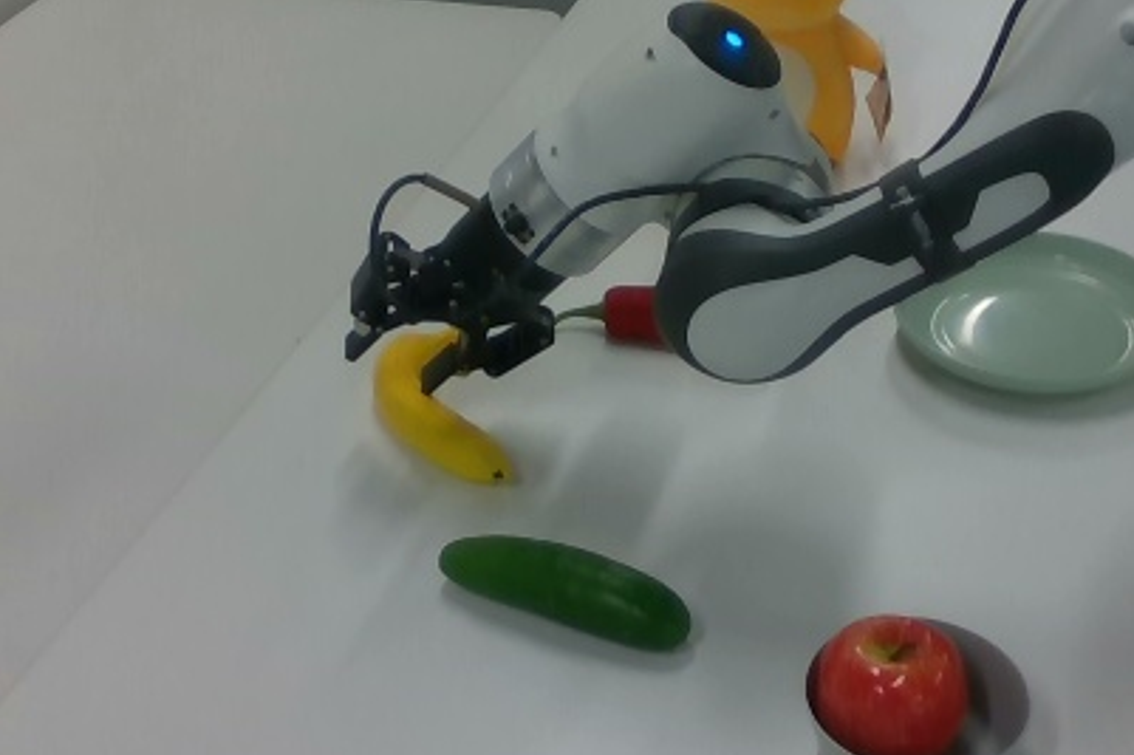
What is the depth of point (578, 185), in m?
1.00
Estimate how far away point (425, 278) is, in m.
1.10
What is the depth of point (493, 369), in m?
1.17
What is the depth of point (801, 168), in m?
1.00
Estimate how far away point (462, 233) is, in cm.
107.9
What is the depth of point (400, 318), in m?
1.13
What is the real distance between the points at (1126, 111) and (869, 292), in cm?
16.0
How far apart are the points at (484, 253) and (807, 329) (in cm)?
22.2
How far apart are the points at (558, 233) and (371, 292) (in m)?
0.15
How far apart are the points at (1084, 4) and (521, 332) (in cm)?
42.6
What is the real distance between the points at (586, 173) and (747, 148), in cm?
9.4
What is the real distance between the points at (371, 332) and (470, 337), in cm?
6.7
